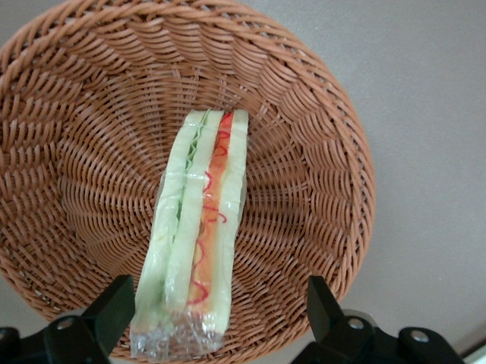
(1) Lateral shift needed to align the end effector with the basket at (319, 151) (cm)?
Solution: right: 6.7 cm
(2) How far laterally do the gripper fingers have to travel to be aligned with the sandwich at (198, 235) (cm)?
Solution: left: 1.4 cm
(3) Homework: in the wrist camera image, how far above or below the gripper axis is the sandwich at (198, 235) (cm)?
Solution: up: 2.4 cm
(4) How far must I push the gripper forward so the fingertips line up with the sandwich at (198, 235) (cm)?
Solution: 0.6 cm
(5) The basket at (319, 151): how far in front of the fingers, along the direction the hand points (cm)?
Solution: 6.6 cm
